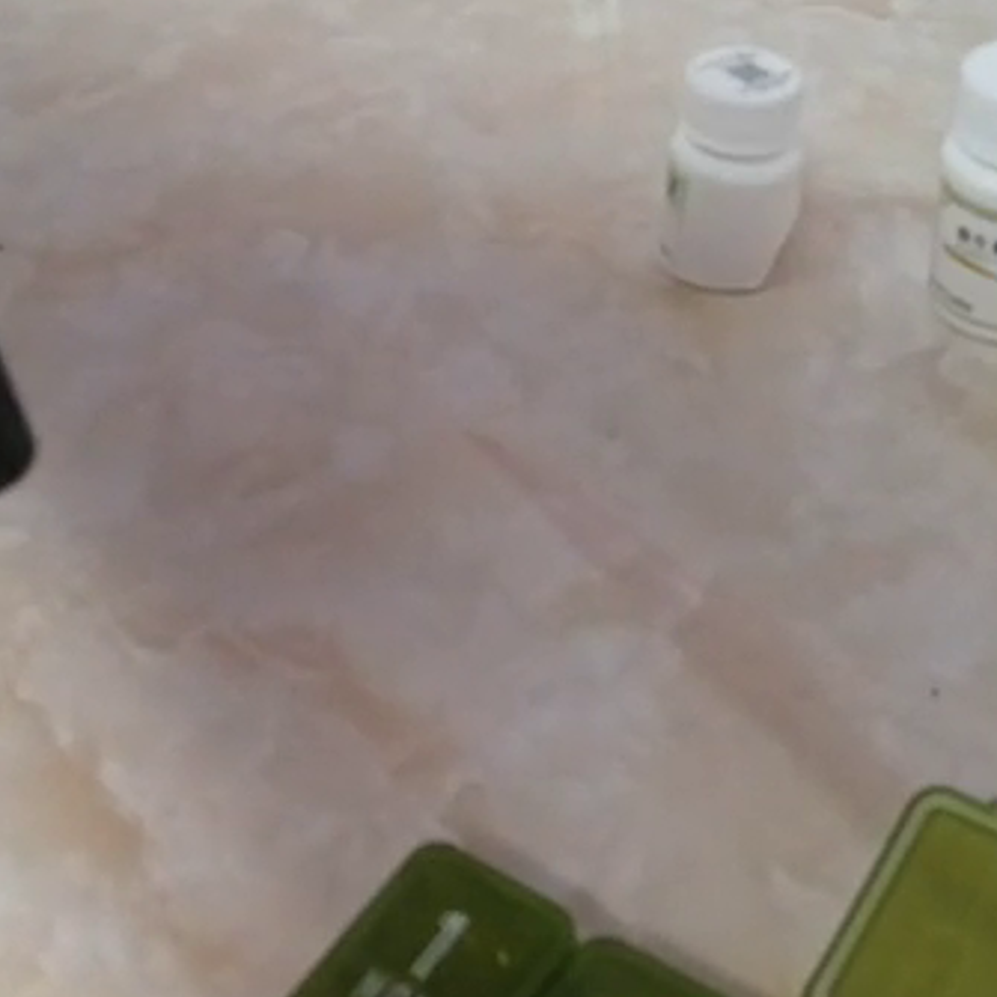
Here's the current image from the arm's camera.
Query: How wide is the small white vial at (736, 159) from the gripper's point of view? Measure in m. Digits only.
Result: 0.028
